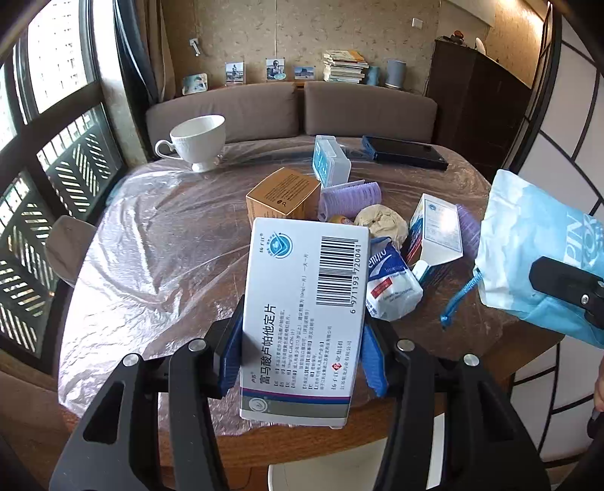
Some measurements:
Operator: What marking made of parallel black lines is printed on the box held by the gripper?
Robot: A barcode is printed on the box.
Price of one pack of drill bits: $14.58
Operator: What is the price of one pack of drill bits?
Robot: One pack of drill bits costs $14.58.
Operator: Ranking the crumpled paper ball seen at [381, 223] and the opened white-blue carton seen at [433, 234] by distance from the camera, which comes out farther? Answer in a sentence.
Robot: The crumpled paper ball lies farther out.
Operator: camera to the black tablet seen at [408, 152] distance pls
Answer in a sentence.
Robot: The black tablet seen at [408, 152] sits about 0.344 meters away.
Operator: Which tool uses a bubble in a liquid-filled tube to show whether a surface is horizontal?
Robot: A spirit level uses a bubble to show whether a surface is horizontal.
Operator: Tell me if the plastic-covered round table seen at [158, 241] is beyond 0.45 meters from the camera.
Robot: no
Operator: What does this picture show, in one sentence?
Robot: It shows a gripper holding a white box over a plastic-covered table scattered with small household items in a living space.
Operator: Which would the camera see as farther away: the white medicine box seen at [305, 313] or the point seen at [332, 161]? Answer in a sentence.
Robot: The point seen at [332, 161] is further.
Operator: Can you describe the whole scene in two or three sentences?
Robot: A black two-jawed gripper holds a white medicine box with Chinese text above a round wooden table covered in clear plastic. On the table are a white cup, small boxes, purple rollers, a packet and a dark flat device, while a second gripper on the right is at a light blue bag. Behind the table are a brown sofa, patterned wallpaper and a large window on the left.
